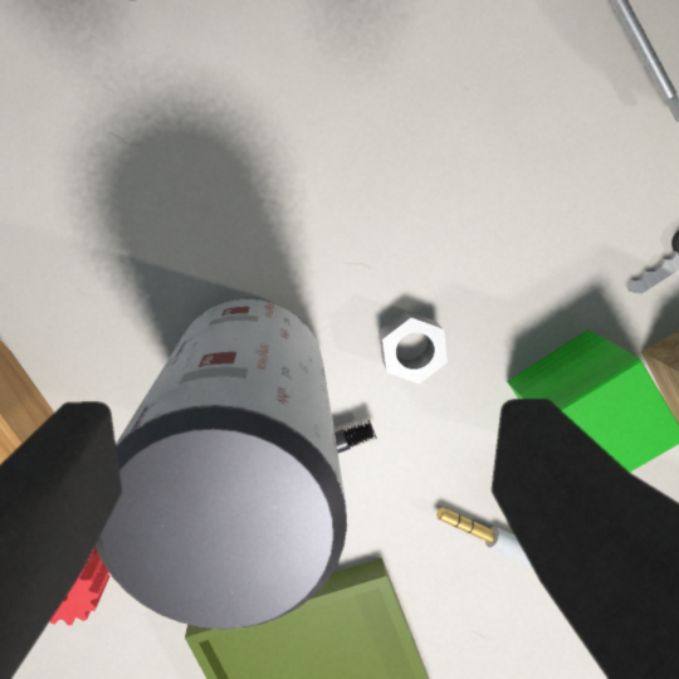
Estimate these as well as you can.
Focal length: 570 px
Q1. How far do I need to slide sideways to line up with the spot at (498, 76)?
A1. right 8 cm

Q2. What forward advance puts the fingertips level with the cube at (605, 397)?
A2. approximately 11 cm

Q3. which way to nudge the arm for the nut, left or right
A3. right

